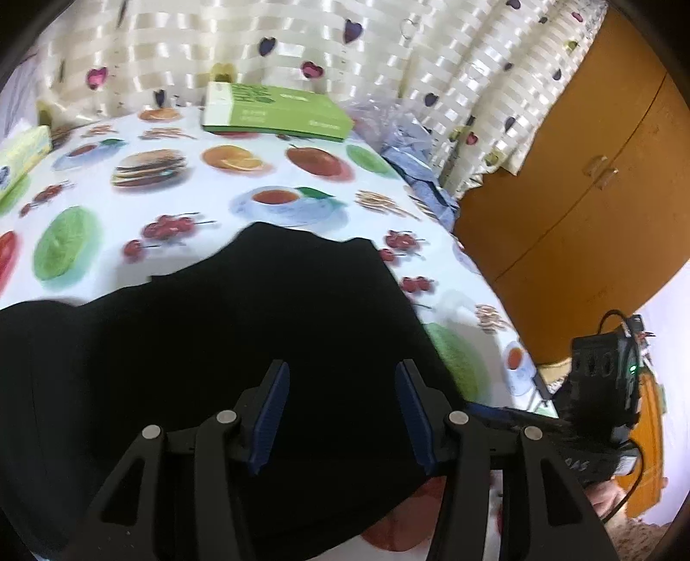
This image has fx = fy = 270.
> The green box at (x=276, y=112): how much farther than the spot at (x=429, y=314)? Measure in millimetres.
61
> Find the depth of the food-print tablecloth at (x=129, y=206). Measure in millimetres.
178
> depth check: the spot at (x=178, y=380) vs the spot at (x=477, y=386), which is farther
spot at (x=477, y=386)
